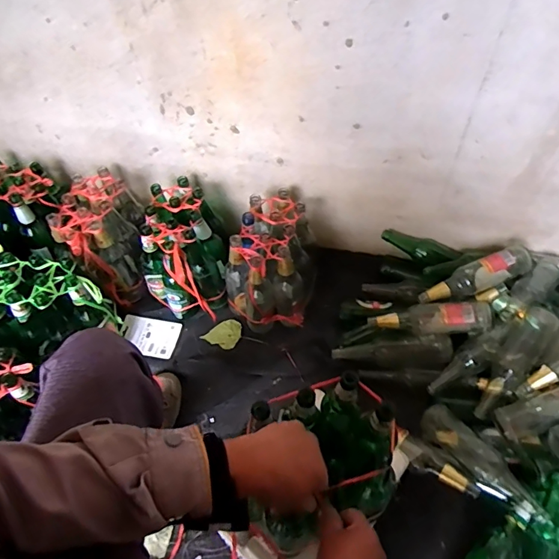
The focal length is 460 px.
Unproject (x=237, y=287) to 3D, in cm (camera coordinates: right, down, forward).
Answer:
(-10.9, 2.1, 117.0)

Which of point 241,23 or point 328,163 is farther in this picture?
point 328,163

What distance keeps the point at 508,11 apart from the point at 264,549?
97.3 centimetres

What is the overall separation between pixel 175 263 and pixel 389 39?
0.609m

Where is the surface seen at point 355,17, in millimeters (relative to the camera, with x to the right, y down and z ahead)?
(135, -464, 807)

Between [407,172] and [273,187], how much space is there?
329 millimetres

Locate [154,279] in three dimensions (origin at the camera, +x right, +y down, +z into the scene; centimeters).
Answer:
(-30.6, 0.1, 111.8)

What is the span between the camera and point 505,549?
2.591ft

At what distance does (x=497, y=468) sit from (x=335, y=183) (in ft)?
2.280

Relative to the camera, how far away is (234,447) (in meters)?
0.502

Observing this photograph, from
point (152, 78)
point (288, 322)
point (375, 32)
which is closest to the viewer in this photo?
point (375, 32)

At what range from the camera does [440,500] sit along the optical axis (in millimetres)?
941

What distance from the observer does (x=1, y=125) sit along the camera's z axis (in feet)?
3.758

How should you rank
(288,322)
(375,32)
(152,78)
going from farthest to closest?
(288,322) > (152,78) > (375,32)

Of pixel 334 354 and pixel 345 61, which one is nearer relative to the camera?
pixel 345 61

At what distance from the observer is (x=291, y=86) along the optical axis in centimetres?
93.1

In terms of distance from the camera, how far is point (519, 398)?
917 millimetres

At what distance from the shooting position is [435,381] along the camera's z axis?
96.6 cm

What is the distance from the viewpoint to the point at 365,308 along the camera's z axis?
1126 mm

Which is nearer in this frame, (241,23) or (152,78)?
(241,23)

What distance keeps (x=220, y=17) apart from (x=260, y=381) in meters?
0.769

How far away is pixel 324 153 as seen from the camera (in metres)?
1.039

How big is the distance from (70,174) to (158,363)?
1.859 ft
